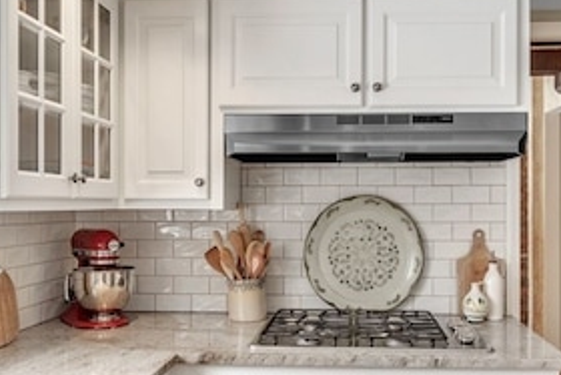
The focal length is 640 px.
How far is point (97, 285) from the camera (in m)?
2.303
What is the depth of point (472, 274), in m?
2.531
